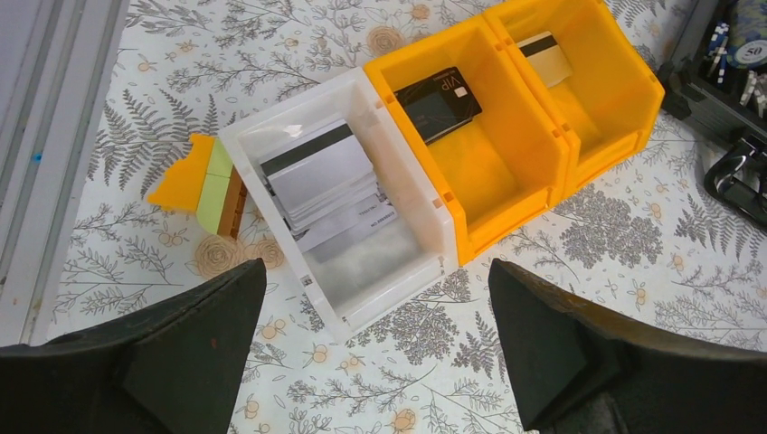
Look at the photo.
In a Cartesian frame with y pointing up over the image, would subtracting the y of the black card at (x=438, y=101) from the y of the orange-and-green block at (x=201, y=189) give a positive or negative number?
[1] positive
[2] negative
[2] negative
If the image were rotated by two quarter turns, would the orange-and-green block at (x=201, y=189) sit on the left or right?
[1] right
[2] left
[1] right
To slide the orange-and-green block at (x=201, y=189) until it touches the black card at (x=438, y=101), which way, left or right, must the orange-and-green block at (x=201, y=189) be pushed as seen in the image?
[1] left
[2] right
[2] right
